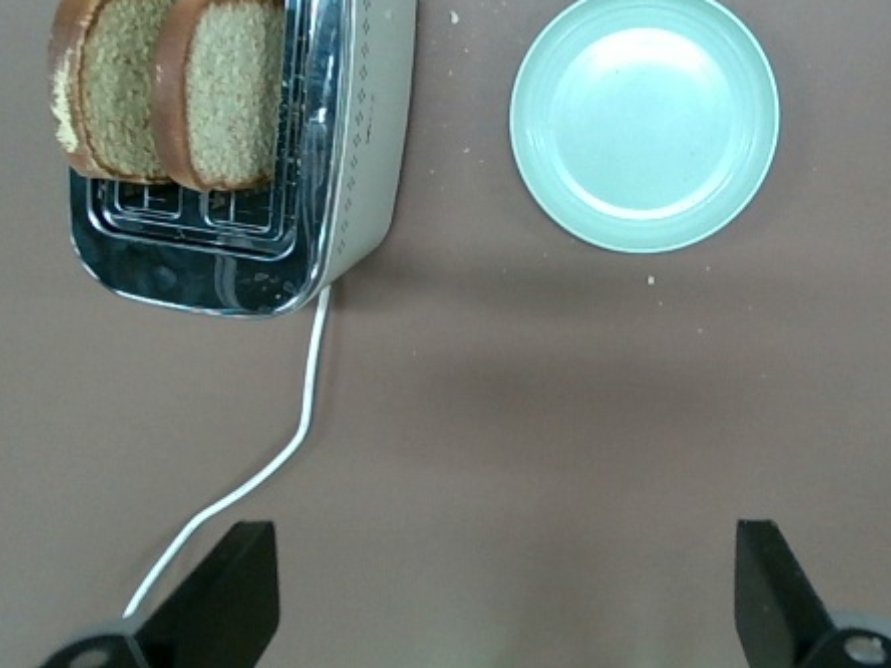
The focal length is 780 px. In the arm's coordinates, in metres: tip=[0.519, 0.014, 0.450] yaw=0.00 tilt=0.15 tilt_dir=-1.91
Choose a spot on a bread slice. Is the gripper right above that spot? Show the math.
Bread slice: at (219, 53)
Where the gripper would land: (573, 193)
Error right in the picture ≈ -0.172 m
Error up in the picture ≈ 0.107 m
Picture right, in the arm's axes = (cos(yaw), sin(yaw)) = (cos(0.00), sin(0.00)) = (1.000, 0.000)
Picture up, in the arm's axes = (-sin(yaw), cos(yaw)) = (0.000, 1.000)
Move = error right × picture right + error up × picture up = -0.172 × (1.000, 0.000) + 0.107 × (0.000, 1.000) = (-0.172, 0.107) m
Goal = tip + move = (0.519, 0.014) + (-0.172, 0.107) = (0.347, 0.121) m
Distance to move = √((-0.172)² + 0.107²) = 0.203 m
Lined up (within 0.02 m)? 0.203 ≥ 0.02, so no
